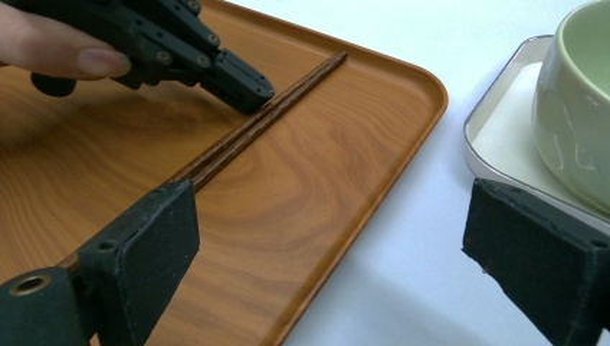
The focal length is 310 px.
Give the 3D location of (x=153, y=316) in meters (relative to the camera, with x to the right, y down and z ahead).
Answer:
(-0.033, 0.032, 0.069)

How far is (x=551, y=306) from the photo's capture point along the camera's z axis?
0.067 m

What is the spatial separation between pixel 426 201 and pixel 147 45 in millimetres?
161

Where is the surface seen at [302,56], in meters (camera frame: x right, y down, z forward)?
(-0.001, -0.092, 0.248)

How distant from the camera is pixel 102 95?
0.761 feet

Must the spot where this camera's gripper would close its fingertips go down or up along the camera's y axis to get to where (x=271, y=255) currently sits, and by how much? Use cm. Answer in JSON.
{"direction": "down", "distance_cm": 3.3}

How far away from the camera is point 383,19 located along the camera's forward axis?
0.927 ft

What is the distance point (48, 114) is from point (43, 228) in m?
0.102

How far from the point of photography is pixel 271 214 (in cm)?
16.3

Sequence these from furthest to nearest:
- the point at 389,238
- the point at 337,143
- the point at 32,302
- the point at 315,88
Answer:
the point at 315,88 → the point at 337,143 → the point at 389,238 → the point at 32,302

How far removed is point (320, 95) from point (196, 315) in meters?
0.154

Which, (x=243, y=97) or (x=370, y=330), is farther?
(x=243, y=97)

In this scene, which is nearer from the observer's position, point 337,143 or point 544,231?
point 544,231

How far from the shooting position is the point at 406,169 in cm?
17.9

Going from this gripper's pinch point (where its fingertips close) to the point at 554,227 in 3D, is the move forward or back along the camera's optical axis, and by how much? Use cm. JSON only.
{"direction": "back", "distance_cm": 4.6}

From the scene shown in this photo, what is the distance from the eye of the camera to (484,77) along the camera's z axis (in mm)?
225

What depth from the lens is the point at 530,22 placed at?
266 mm

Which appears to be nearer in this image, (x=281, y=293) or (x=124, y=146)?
(x=281, y=293)

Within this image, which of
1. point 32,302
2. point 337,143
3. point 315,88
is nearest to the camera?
point 32,302

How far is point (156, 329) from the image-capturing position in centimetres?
13.1

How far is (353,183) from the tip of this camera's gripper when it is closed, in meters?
0.062

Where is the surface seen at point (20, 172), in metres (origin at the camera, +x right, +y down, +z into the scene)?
(-0.173, 0.000, 0.190)

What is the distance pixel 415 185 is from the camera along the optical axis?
0.565 ft

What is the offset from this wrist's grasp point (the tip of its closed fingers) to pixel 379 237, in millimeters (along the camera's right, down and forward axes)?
(28, 25, 43)

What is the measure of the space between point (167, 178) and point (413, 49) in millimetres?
208

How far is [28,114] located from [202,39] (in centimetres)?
15.2

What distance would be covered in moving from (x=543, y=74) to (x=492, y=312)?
0.360 feet
